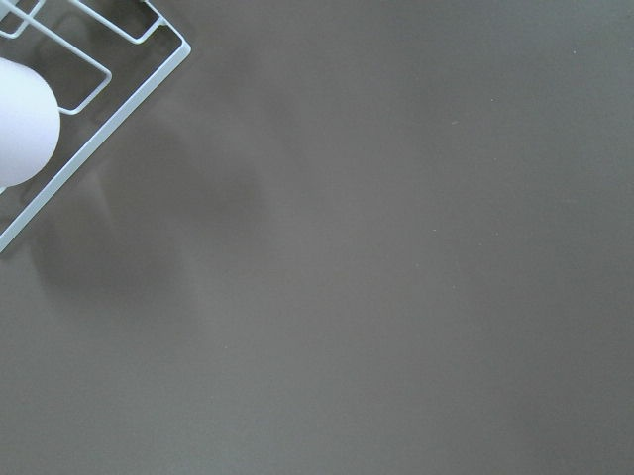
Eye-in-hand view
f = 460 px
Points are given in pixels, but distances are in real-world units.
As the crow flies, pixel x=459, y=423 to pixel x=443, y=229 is 14 cm.
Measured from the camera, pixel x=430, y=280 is 34 cm away.
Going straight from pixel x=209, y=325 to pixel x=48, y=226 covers 15 cm.
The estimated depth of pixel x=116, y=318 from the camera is 35 cm.
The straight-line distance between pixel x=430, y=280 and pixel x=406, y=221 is 5 cm.
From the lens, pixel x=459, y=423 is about 34 cm away.
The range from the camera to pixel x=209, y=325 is 35 cm.
